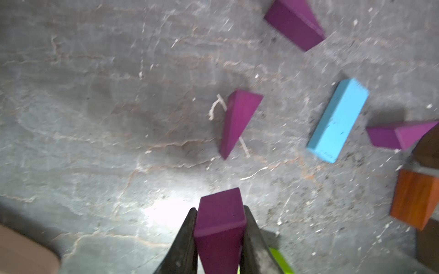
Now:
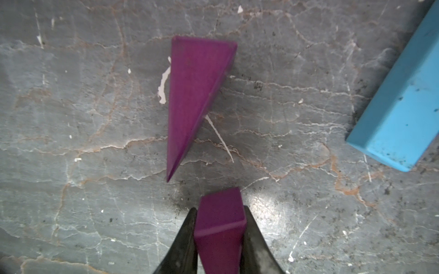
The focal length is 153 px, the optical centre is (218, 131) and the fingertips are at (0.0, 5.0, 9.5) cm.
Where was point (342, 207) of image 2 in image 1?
[306, 187]
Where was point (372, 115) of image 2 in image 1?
[317, 134]
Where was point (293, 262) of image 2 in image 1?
[280, 224]
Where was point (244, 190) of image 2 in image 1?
[253, 176]
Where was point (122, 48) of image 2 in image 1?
[191, 86]
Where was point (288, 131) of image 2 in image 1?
[278, 141]
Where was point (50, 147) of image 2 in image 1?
[129, 142]
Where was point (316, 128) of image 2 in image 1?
[291, 140]
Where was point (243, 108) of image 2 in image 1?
[256, 126]
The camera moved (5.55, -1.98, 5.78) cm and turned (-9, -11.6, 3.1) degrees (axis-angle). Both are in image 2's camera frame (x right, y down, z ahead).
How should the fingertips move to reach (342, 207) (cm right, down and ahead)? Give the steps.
Same point in image 1: (306, 187)
Lens distortion: small
With the camera's turn undone = (306, 187) rotated by (9, 11.6, -3.1) degrees = (351, 161)
Shift in y = 161 - 207 = -46 px
Pixels from centre = 161 - 131 = 30 px
Depth = (focal length × move down - pixels from centre × move ahead) / shift = (153 × (-1.98) - 30 × 5.78) / (-46) = (-302.94 - 173.4) / (-46) = -476.34 / (-46) = 10.4 cm
Right of the camera ≈ 8.5 cm
Down from the camera ≈ 4.8 cm
Offset = (right, down, depth) - fingertips = (8.5, 4.8, 10.4) - (0.0, 5.0, 9.5) = (8.5, -0.2, 0.9) cm
Would closing now pinch that exact spot? no
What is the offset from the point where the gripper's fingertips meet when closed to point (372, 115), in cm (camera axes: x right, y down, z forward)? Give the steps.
Same point in image 1: (317, 134)
Lens distortion: small, but non-square pixels can throw off triangulation
Depth ≈ 8.3 cm
Right of the camera = (x - centre x) × depth / focal length = (372 - 218) × 8.3 / 153 = 8.4 cm
Down from the camera = (y - centre y) × depth / focal length = (115 - 131) × 8.3 / 153 = -0.9 cm
Offset = (right, down, depth) - fingertips = (8.4, -0.9, 8.3) - (0.0, 5.0, 9.5) = (8.4, -5.9, -1.2) cm
Would closing now pinch that exact spot? no
